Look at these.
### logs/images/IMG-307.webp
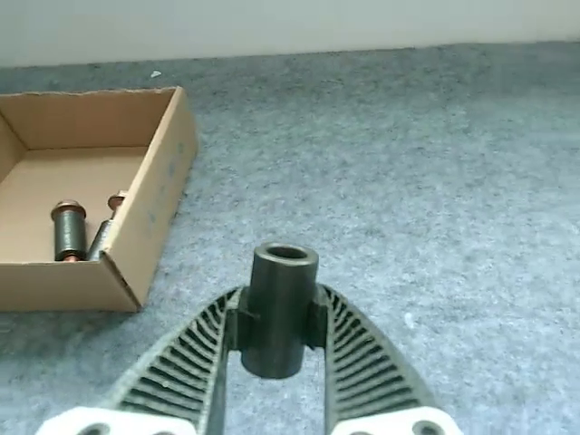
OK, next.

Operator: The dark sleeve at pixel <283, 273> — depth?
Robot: 104 mm
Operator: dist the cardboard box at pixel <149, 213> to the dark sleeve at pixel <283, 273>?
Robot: 160 mm
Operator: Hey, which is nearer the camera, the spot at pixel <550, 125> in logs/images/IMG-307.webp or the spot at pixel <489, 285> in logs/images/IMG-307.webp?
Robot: the spot at pixel <489, 285> in logs/images/IMG-307.webp
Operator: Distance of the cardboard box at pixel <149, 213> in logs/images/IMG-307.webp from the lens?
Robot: 239 mm
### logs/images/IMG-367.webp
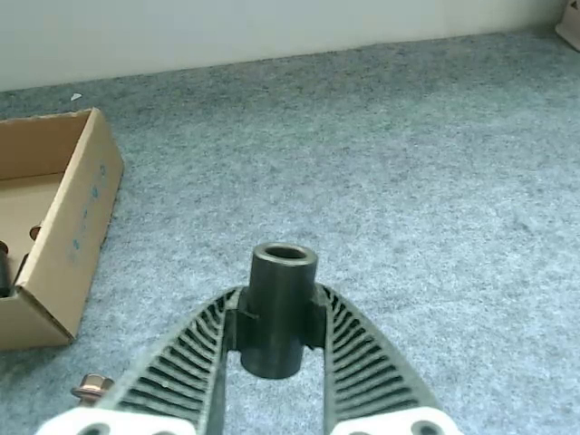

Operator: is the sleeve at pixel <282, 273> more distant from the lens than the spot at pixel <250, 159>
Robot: no
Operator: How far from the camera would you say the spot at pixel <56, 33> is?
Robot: 387 mm
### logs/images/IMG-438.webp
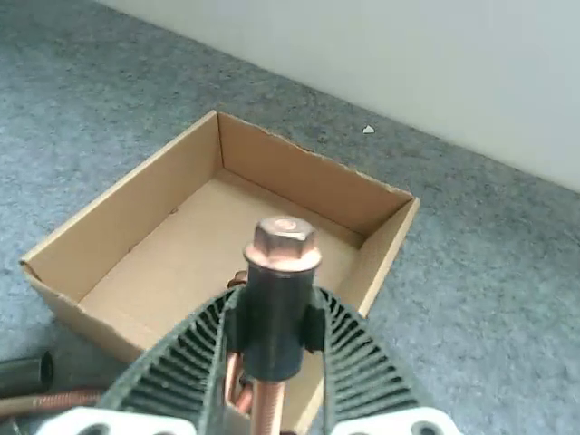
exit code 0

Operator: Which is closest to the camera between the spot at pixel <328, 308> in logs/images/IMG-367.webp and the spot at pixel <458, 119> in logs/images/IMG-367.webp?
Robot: the spot at pixel <328, 308> in logs/images/IMG-367.webp
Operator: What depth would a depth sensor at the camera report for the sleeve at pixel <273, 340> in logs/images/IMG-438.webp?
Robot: 111 mm
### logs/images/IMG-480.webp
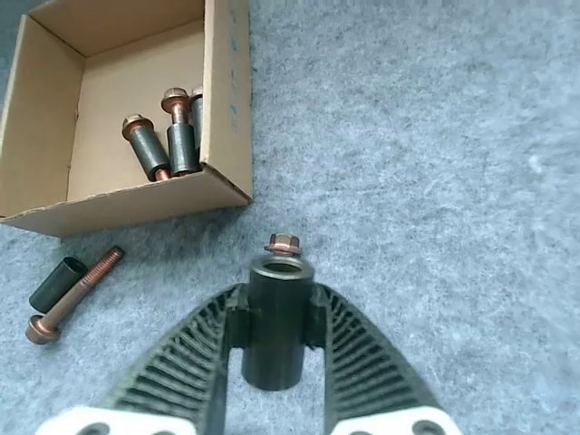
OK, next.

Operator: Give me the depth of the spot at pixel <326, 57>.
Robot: 255 mm
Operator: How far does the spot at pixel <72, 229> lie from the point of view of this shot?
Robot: 268 mm
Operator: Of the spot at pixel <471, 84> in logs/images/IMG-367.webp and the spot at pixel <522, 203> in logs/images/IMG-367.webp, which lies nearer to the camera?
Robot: the spot at pixel <522, 203> in logs/images/IMG-367.webp
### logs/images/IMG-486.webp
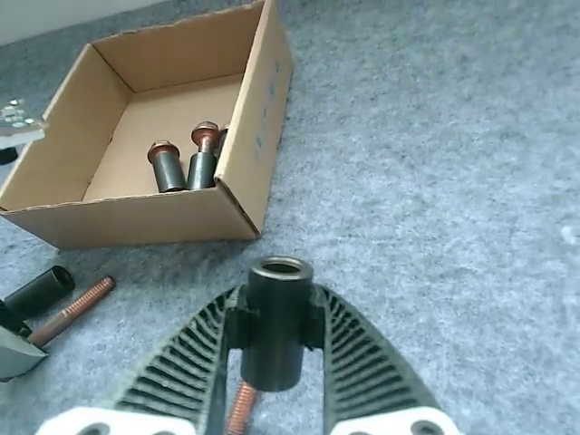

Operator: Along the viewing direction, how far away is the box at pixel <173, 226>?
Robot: 227 mm
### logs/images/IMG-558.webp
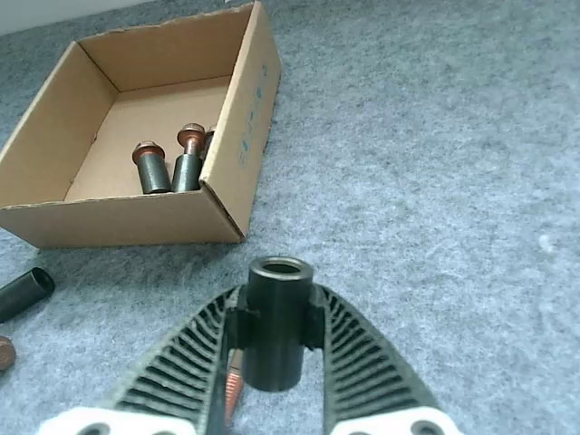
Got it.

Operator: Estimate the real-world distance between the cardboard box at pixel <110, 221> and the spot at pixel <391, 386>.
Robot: 191 mm
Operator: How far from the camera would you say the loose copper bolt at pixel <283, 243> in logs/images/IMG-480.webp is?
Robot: 211 mm
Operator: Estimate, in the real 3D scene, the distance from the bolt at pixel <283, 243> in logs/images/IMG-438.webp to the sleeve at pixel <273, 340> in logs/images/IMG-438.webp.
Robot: 29 mm
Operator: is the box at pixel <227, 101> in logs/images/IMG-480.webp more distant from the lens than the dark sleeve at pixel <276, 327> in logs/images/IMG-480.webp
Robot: yes
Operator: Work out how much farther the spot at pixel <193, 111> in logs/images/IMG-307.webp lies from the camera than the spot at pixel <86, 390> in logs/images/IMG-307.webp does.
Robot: 163 mm
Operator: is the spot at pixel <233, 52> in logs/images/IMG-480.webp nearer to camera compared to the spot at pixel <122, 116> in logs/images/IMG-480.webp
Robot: yes
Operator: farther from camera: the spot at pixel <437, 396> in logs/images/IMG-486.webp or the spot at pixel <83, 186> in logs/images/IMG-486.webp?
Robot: the spot at pixel <83, 186> in logs/images/IMG-486.webp
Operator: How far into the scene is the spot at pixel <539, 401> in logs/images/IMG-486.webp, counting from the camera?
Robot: 151 mm
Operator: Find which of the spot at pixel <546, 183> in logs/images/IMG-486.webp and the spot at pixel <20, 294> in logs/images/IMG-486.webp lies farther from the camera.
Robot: the spot at pixel <20, 294> in logs/images/IMG-486.webp
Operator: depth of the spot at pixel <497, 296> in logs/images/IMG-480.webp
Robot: 185 mm
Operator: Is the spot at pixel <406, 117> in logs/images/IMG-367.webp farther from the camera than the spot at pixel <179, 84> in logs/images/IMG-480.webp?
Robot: yes
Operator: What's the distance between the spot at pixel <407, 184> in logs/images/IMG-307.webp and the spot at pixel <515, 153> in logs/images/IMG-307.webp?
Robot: 86 mm
